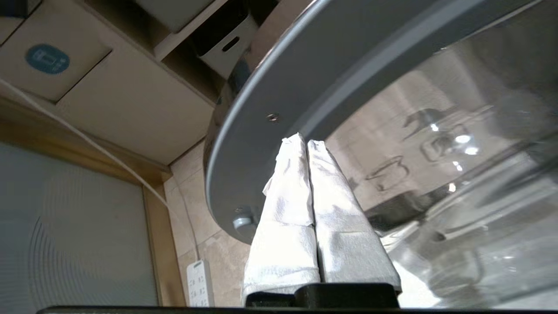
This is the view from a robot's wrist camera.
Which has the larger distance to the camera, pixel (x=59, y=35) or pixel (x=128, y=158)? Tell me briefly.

Pixel (x=128, y=158).

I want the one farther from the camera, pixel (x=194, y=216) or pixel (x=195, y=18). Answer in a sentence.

I'd go with pixel (x=194, y=216).

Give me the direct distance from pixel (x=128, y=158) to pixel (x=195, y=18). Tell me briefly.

Around 74.8 centimeters.

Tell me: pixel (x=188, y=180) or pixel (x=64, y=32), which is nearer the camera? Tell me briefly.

pixel (x=64, y=32)

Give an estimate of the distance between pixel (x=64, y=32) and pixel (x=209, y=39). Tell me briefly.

41.9 centimeters or so.

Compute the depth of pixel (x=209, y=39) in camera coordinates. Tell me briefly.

Roughly 97.2 centimeters.

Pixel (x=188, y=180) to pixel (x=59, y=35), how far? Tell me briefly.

Roughly 74.9 centimeters.

